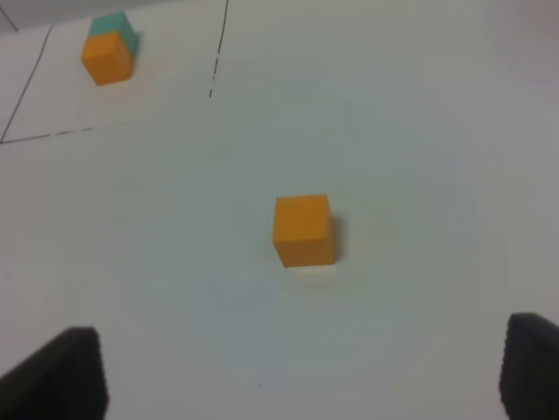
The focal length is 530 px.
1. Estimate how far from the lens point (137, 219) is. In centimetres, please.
Maybe 49 cm.
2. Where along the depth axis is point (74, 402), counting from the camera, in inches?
About 4 in from the camera.
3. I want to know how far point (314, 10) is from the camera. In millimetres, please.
The camera is 619 mm from point (314, 10).
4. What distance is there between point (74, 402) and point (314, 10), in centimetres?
59 cm or so.
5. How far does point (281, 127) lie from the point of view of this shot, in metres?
Somewhere near 0.51 m.
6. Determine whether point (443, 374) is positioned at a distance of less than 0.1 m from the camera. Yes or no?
no
